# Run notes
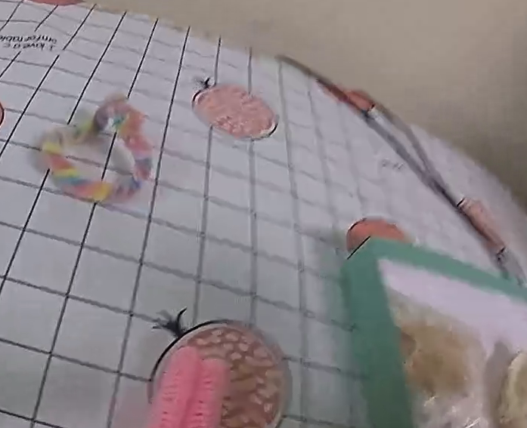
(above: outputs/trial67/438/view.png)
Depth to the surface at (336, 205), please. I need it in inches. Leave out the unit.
12.5
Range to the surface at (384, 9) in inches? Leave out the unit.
17.6
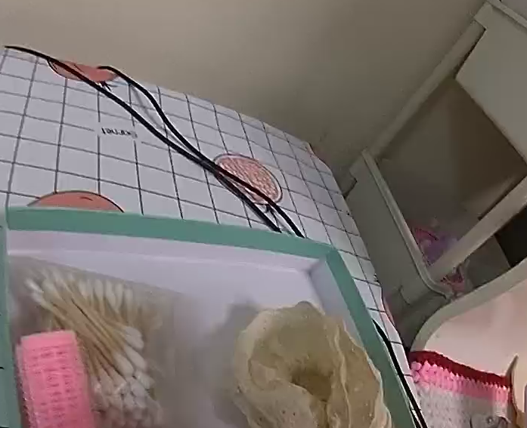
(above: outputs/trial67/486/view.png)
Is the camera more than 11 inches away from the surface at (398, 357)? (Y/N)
Y
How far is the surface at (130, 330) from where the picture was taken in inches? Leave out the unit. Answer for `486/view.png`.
7.5
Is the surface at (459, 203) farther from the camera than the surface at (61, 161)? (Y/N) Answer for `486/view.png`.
Y
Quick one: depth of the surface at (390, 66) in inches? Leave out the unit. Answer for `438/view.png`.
19.3
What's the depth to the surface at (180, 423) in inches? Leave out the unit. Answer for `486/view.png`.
8.1
